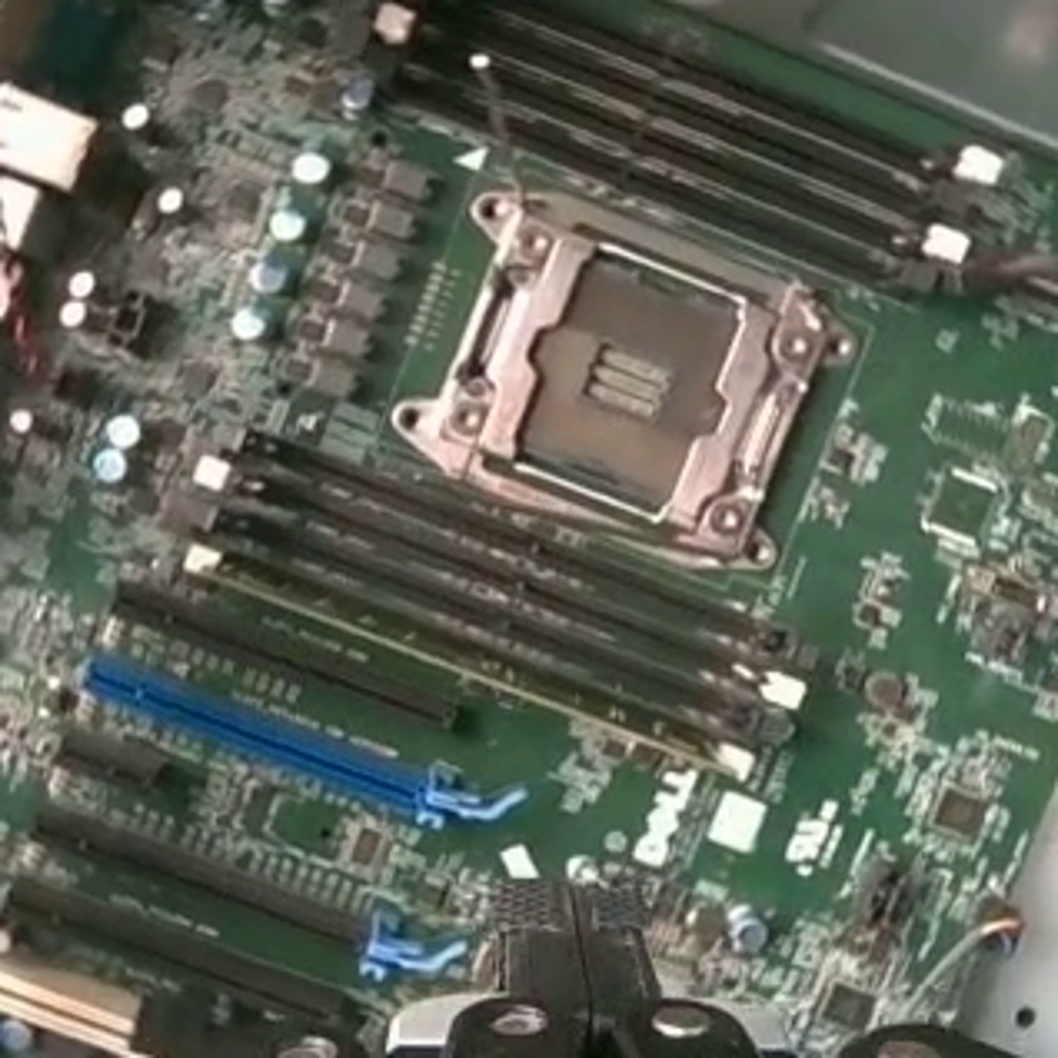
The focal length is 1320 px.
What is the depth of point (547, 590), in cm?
33.1
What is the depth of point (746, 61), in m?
0.329
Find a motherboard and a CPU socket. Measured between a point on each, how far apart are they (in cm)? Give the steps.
Motherboard: at (517, 474), depth ~ 33.1 cm
CPU socket: at (630, 380), depth ~ 33.0 cm
Gap in the image plane ~ 3.7 cm
Depth gap = 33.1 - 33.0 = 0.1 cm
Straight-line distance = sqrt(gap in the image plane**2 + depth gap**2) = sqrt(3.7**2 + 0.1**2) = 3.7 cm
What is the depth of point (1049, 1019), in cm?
36.0
